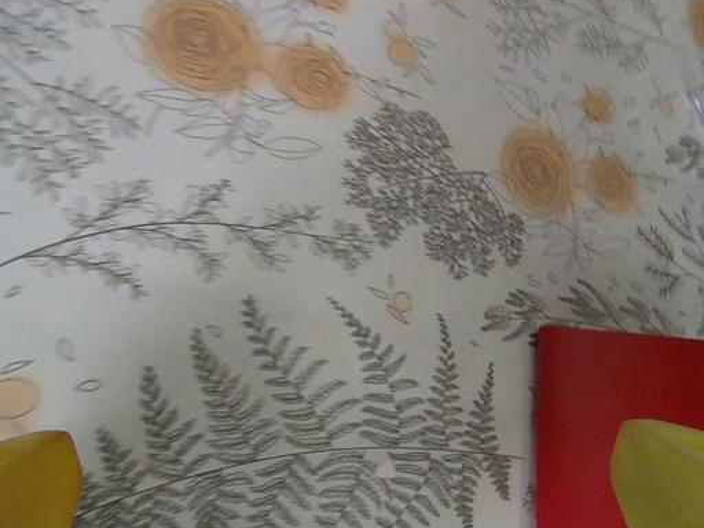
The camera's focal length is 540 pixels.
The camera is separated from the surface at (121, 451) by 15 cm.
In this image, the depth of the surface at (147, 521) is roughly 15 cm.
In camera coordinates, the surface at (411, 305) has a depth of 20 cm.
